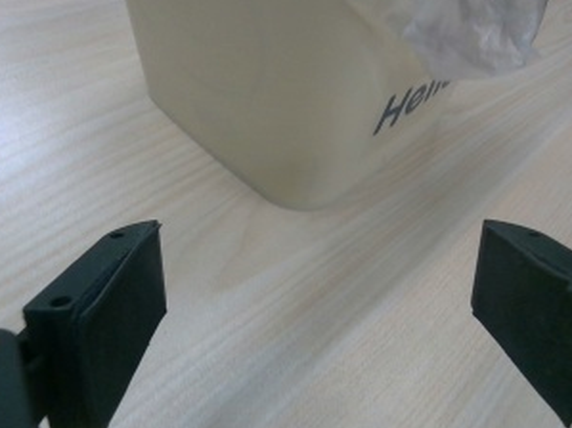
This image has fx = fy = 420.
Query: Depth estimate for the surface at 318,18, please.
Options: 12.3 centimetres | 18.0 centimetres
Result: 12.3 centimetres
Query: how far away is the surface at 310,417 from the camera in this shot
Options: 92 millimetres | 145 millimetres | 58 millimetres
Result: 145 millimetres
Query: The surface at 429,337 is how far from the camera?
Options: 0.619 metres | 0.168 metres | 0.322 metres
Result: 0.168 metres
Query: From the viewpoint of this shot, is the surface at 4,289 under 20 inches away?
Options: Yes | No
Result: Yes
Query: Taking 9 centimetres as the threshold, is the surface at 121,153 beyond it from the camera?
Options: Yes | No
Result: Yes
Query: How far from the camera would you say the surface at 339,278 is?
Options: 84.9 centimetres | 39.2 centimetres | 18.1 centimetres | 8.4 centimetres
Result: 18.1 centimetres
